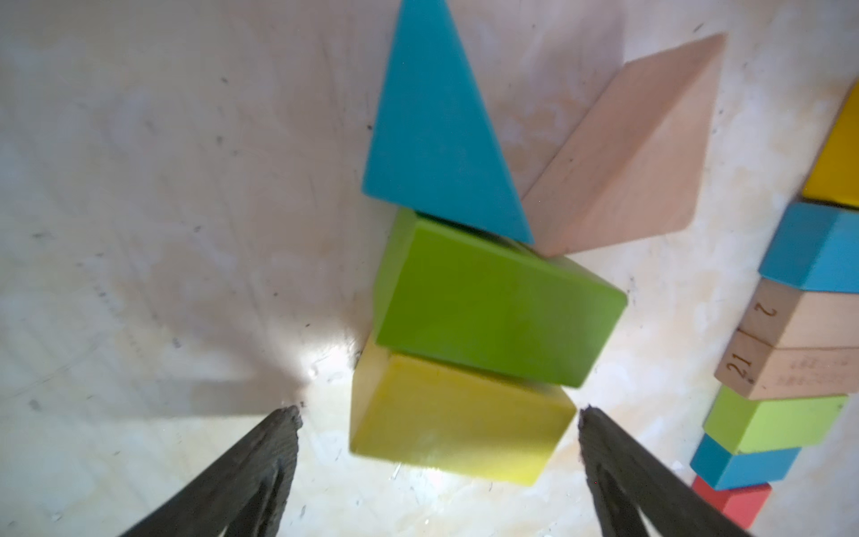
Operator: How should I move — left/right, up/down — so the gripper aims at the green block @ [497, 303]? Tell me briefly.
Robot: Go 0.015 meters to the right and 0.048 meters up.
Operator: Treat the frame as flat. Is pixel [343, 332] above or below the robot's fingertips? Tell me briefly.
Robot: Pixel [343, 332] appears above the robot's fingertips in the frame.
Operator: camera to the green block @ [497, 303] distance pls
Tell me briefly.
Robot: 0.070 meters from the camera.
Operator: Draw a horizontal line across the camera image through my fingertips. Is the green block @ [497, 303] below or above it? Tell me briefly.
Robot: The green block @ [497, 303] appears above the fingertips in the camera image.
